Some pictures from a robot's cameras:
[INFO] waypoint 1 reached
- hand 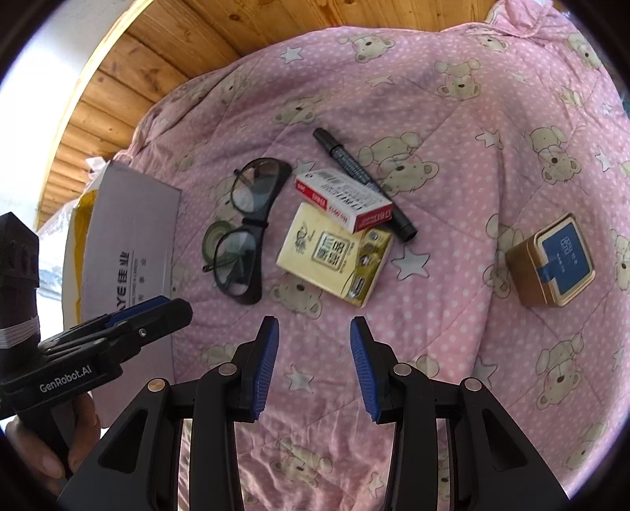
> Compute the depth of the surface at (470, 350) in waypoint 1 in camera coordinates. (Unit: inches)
5.0
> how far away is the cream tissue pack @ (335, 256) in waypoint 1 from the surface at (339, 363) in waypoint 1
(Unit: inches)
3.3
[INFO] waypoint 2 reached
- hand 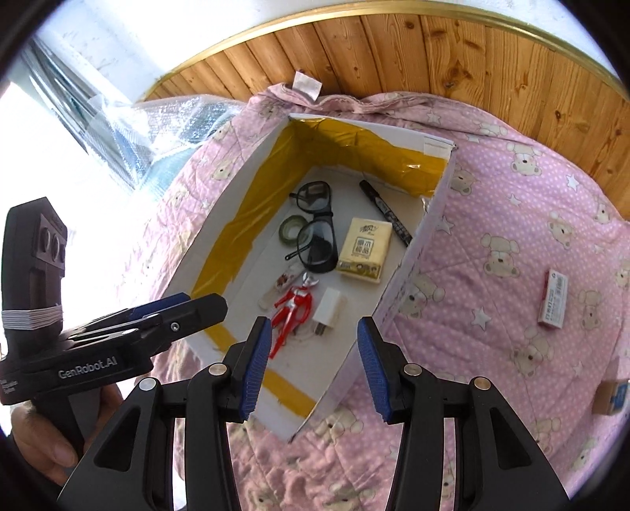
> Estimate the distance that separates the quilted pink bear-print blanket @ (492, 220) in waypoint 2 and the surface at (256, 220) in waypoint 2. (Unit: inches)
13.0
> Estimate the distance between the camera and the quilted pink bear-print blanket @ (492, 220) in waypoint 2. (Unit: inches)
10.1
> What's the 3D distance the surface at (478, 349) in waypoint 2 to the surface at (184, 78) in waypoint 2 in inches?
38.9
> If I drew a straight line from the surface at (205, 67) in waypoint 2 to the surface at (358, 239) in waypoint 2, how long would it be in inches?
25.4
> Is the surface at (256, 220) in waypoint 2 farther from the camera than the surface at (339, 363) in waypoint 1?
yes
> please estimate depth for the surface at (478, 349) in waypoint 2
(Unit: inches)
8.5
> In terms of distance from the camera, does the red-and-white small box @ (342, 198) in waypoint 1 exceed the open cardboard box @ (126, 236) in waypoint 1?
no
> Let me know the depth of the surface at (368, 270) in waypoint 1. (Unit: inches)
6.2
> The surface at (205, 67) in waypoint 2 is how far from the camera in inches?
18.3
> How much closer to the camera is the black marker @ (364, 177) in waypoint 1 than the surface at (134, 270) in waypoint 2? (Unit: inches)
13.1
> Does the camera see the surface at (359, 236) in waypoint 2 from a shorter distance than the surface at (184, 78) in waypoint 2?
yes
